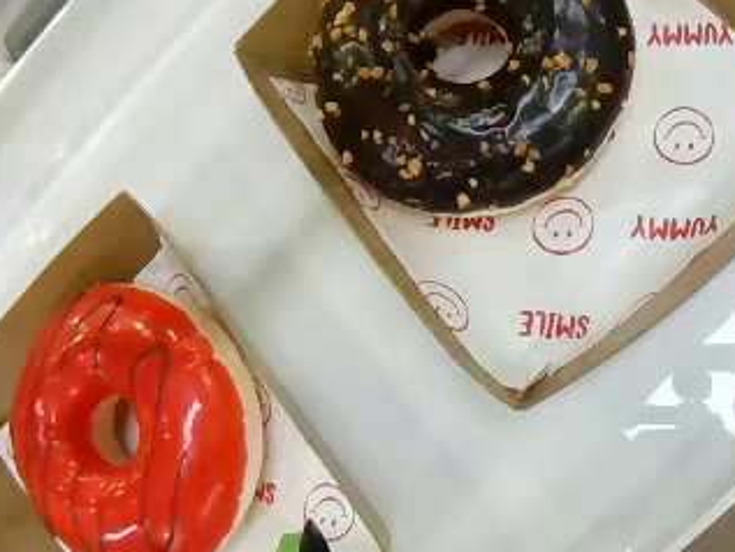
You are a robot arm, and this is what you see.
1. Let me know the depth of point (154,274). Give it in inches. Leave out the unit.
10.6
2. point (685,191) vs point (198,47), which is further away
point (198,47)
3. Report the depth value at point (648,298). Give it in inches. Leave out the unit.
8.8
